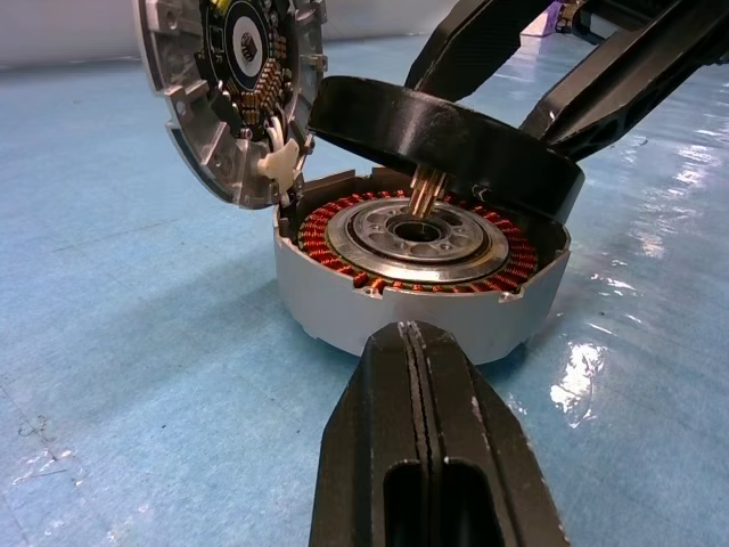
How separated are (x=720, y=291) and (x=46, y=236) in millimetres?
285

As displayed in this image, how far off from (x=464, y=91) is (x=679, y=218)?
180 mm

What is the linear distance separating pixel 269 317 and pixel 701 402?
13.9cm

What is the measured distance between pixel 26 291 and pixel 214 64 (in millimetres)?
105

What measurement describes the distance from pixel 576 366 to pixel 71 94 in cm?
44.0

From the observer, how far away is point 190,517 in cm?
9.5

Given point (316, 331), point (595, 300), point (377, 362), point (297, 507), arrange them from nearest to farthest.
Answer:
point (377, 362), point (297, 507), point (316, 331), point (595, 300)

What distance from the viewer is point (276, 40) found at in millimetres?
141

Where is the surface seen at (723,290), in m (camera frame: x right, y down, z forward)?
(0.155, 0.005, 0.191)

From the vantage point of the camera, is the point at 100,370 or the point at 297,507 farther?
the point at 100,370

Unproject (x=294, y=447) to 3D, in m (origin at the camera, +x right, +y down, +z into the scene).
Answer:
(-0.018, 0.042, 0.112)

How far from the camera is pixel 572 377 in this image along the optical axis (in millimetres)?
141

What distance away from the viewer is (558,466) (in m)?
0.113

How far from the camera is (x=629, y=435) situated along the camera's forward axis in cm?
12.4

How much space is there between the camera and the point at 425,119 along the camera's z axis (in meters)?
0.095

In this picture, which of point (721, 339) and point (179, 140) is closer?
point (179, 140)

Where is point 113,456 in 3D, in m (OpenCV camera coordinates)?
(-0.060, 0.042, 0.105)

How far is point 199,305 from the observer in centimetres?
15.3

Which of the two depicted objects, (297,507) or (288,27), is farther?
(288,27)

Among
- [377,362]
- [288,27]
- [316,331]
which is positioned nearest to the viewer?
[377,362]

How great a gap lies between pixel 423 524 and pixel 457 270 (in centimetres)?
7.9

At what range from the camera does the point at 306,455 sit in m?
0.110

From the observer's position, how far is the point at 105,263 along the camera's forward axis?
0.168 meters
